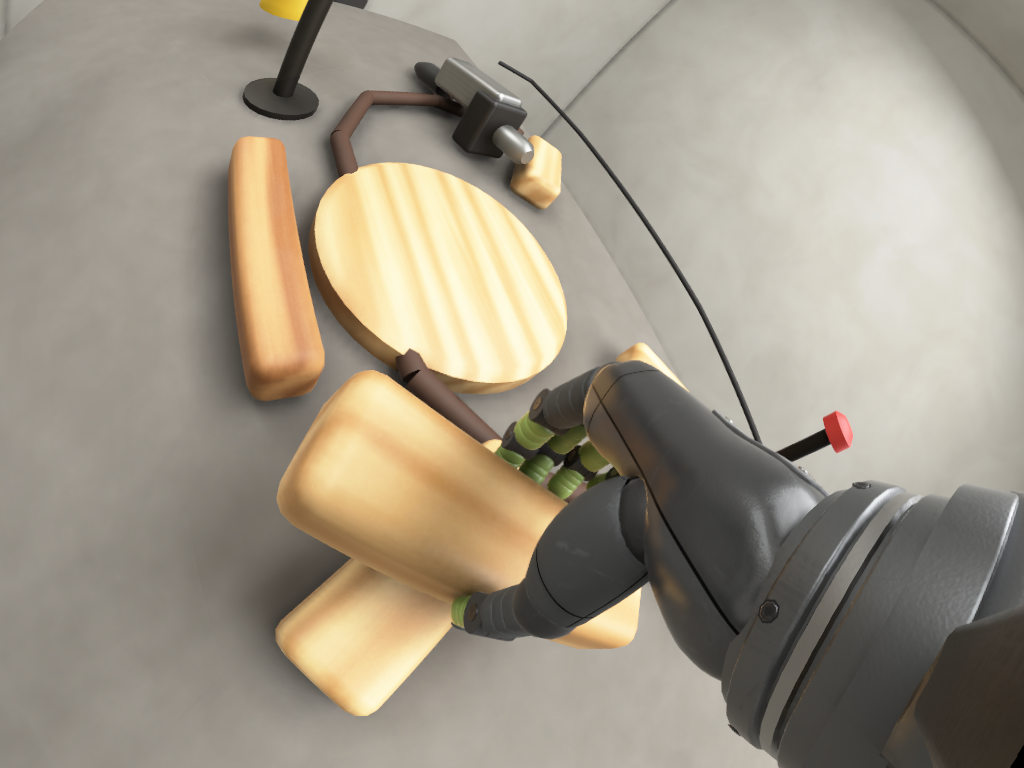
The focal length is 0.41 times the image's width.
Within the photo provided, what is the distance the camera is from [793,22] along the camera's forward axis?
1.330m

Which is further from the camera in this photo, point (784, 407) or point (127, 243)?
point (784, 407)

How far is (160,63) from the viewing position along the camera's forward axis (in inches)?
11.32

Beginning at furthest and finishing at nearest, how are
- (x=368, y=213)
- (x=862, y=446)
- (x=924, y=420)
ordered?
1. (x=862, y=446)
2. (x=924, y=420)
3. (x=368, y=213)

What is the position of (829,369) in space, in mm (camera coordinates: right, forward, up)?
(1550, 1670, 71)

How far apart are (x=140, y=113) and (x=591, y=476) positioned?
540 mm

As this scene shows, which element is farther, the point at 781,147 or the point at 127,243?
the point at 781,147

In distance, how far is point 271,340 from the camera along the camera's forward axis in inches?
8.65

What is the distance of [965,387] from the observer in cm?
113.7

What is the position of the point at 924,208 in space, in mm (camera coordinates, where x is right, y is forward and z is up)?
(1894, 1164, 806)

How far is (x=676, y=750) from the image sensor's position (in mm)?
291

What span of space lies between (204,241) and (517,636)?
0.345 m

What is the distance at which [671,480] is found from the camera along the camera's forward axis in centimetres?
8.4

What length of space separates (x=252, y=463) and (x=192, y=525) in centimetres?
5.6

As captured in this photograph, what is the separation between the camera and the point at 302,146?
0.371 meters

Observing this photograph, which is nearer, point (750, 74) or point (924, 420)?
point (924, 420)

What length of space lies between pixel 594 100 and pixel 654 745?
3090 mm

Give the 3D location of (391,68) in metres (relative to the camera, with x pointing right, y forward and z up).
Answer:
(-0.209, 0.573, 0.546)

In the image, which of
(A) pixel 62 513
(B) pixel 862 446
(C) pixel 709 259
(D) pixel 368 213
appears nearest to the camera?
(A) pixel 62 513

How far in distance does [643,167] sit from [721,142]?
517mm

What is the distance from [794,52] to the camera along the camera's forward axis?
4.590ft

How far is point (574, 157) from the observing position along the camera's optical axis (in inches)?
101.42

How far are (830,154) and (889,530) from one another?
235.7cm
